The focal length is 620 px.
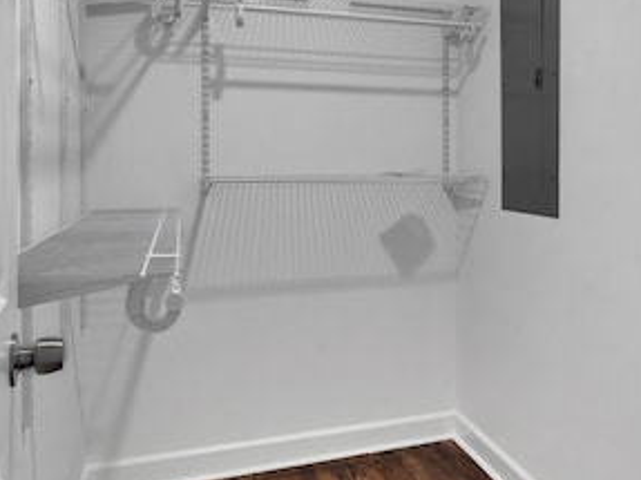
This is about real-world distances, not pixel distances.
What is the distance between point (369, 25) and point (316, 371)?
1.38 m

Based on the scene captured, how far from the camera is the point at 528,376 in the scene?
2091 millimetres

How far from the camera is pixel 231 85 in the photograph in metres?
2.33

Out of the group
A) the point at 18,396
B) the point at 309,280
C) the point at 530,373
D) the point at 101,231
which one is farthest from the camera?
the point at 309,280

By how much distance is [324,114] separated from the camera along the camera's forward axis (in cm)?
241

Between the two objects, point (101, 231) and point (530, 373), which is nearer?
point (101, 231)

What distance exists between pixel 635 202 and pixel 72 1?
69.7 inches

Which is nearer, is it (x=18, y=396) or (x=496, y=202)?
(x=18, y=396)

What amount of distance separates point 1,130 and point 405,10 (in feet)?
6.06

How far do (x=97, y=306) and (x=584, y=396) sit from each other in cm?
163

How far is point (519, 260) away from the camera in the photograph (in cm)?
210

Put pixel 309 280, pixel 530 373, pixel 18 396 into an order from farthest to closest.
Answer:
1. pixel 309 280
2. pixel 530 373
3. pixel 18 396

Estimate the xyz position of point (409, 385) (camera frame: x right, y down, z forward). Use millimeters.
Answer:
(384, 582, 2615)

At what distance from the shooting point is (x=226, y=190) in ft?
7.87

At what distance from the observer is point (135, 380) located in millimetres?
2411

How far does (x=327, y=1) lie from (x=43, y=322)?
4.86ft

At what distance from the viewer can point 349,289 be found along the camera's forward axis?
253 cm

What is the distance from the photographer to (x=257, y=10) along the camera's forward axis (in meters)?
2.11

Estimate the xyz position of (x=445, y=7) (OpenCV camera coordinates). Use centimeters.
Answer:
(48, -89, 224)

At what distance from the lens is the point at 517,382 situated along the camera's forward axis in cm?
217

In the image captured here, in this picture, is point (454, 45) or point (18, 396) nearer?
point (18, 396)

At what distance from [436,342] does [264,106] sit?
1.19m

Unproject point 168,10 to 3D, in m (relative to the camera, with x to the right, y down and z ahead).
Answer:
(-0.52, -0.82, 2.21)
